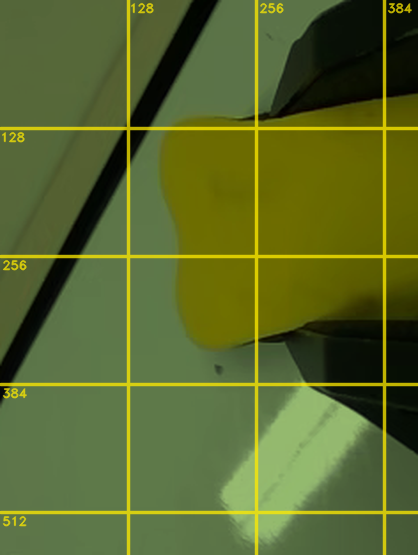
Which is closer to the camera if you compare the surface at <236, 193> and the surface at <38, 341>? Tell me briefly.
The surface at <236, 193> sits closer.
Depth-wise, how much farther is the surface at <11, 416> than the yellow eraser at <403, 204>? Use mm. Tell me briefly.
The surface at <11, 416> sits 54 millimeters further back.
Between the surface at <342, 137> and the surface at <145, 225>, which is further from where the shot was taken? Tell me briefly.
The surface at <145, 225> is further.
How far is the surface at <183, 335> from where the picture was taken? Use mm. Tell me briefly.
121 millimeters from the camera.
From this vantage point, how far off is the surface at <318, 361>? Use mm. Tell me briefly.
About 86 millimeters from the camera.
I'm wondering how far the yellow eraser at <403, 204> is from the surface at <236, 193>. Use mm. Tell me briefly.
Best guess: 24 millimeters.
